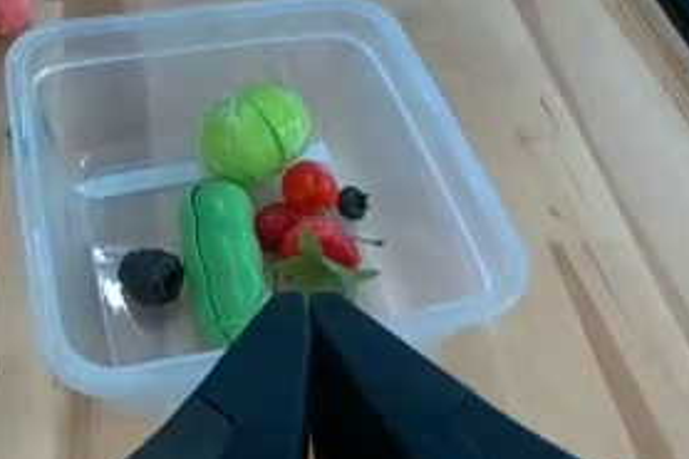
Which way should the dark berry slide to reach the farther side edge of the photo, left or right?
right
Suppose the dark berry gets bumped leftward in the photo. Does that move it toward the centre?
no
